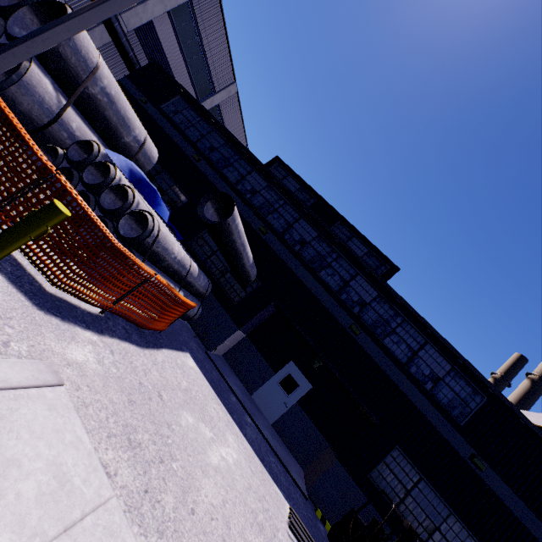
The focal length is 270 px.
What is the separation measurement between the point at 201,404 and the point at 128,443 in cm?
333

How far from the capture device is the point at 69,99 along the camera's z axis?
332 inches

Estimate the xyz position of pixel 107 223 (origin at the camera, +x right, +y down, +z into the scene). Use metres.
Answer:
(-4.23, -1.24, 7.04)

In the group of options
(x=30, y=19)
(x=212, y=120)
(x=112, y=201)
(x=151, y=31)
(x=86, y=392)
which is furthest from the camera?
(x=151, y=31)

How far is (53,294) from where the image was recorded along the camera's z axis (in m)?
4.34

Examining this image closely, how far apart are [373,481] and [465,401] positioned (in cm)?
456

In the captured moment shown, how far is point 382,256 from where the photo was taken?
15.5 metres

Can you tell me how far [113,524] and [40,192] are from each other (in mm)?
4430

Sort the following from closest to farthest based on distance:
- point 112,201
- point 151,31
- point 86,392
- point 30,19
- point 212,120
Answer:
point 86,392
point 112,201
point 30,19
point 212,120
point 151,31

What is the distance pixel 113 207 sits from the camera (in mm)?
7844

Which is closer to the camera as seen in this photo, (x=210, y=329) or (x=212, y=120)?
(x=210, y=329)

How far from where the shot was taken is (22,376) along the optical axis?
259 cm

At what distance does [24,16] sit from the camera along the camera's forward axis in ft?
27.2

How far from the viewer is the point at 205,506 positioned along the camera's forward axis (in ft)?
13.2

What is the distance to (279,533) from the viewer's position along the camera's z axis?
555cm

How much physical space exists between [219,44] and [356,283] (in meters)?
23.8

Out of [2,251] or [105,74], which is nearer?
[2,251]

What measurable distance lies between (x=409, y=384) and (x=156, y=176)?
51.8ft

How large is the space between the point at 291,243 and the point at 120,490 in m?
11.1

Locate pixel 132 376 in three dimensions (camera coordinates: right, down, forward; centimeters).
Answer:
(-242, 184, 473)

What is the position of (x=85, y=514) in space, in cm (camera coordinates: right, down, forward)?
(-154, 202, 225)

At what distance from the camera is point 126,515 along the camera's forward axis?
2766 millimetres

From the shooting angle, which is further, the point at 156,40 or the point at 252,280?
the point at 156,40
